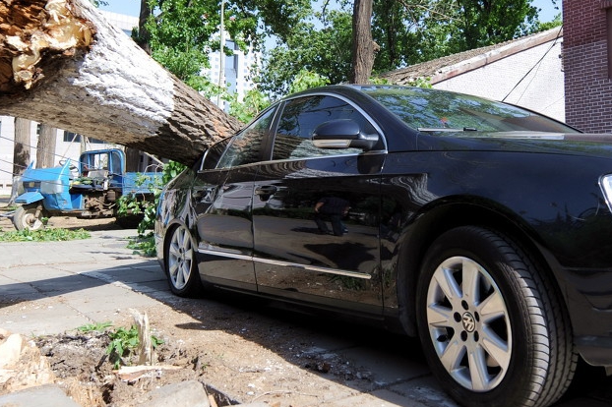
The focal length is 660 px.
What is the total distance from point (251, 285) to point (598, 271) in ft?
7.93

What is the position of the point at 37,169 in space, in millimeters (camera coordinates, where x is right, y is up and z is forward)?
(-5719, 782, 14709)

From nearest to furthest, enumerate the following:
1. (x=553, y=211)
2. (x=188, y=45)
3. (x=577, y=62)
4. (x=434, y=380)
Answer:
(x=553, y=211) → (x=434, y=380) → (x=577, y=62) → (x=188, y=45)

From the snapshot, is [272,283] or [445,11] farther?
[445,11]

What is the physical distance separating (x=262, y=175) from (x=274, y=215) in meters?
0.37

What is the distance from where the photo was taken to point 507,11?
28.4 m

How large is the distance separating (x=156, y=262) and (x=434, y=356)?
5433 millimetres

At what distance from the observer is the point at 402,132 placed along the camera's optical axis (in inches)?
125

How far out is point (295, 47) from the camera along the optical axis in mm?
30496

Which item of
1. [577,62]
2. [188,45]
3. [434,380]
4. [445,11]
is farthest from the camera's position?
[445,11]

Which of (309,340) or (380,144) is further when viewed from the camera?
(309,340)

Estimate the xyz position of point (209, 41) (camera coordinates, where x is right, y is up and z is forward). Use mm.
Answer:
(-2947, 4987, 20064)

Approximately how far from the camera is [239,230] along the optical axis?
4.35 meters

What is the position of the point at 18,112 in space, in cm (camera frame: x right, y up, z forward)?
(-197, 64, 468)

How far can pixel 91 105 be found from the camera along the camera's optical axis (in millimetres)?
4796

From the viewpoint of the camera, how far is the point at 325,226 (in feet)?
11.3

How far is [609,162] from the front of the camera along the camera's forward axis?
7.63 feet

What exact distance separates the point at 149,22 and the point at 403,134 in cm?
1721

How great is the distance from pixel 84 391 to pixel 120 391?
0.15m

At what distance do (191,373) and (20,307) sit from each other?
7.77 feet

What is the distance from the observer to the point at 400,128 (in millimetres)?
3206

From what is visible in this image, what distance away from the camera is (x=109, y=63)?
4636 mm
